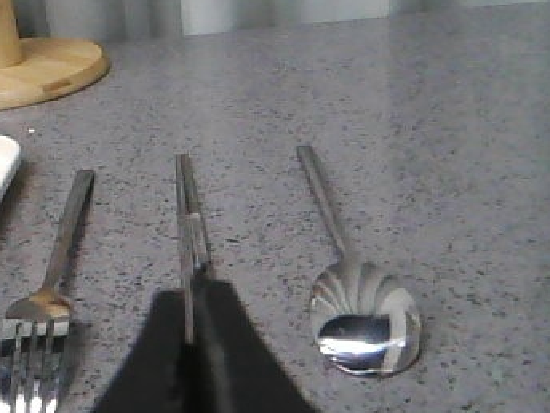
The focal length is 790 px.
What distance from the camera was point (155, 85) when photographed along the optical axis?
0.536 meters

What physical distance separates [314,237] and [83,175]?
0.135 m

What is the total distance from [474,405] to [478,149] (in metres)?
0.192

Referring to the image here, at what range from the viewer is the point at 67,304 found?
0.910ft

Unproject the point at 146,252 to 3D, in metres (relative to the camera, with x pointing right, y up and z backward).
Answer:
(-0.055, -0.020, -0.338)

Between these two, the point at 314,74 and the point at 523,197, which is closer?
the point at 523,197

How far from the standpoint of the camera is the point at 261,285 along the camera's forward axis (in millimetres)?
314

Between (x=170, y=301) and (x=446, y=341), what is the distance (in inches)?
7.50

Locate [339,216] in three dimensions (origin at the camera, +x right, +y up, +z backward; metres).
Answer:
(0.028, -0.004, -0.358)

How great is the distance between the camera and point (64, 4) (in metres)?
0.634

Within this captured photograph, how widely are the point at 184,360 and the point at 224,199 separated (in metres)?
0.289

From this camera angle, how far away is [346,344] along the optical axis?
0.271 metres

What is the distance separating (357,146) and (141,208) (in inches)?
4.92

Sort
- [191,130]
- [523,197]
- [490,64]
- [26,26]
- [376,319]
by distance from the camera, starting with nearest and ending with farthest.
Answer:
1. [376,319]
2. [523,197]
3. [191,130]
4. [490,64]
5. [26,26]

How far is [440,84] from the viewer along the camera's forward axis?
50.9 centimetres

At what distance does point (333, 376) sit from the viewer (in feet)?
0.873

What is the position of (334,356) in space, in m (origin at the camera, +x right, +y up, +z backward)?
(0.019, -0.049, -0.271)

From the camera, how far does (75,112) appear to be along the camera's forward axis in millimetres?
495

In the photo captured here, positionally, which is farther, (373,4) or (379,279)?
(373,4)

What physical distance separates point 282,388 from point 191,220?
0.276 metres

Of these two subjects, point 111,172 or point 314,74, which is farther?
point 314,74

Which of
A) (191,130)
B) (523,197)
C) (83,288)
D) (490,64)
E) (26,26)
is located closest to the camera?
(83,288)

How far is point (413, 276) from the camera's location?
317 mm
